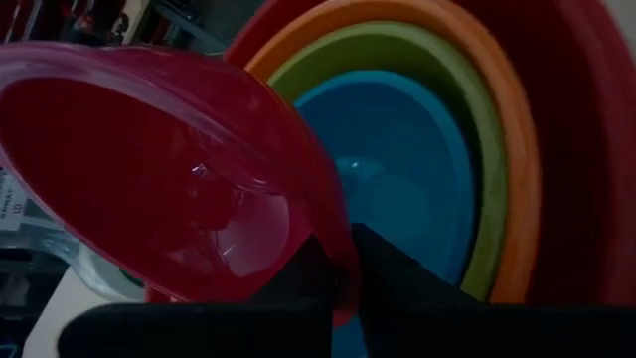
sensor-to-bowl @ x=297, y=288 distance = 2.4 inches
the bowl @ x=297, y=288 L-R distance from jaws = 0.6 inches left
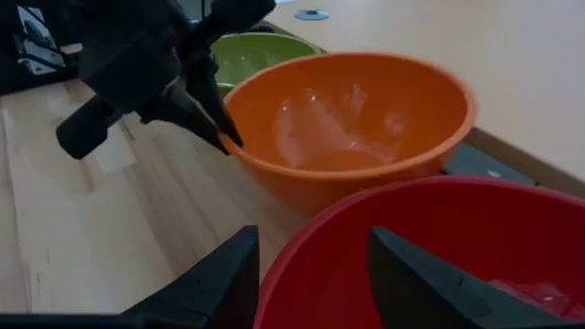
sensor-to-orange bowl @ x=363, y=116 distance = 15.9 inches
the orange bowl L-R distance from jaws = 3.4 inches right
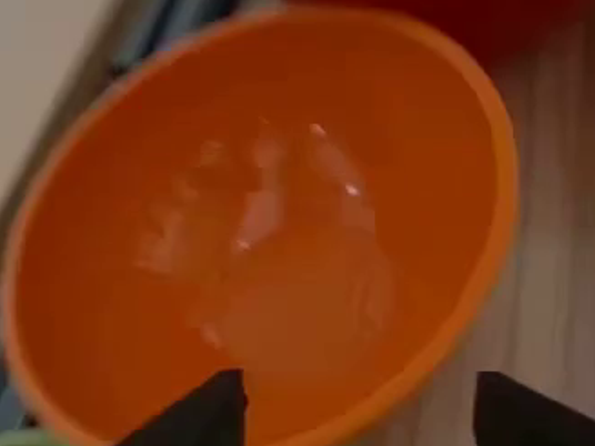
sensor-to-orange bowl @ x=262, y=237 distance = 12.2 inches
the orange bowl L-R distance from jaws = 1.6 inches left
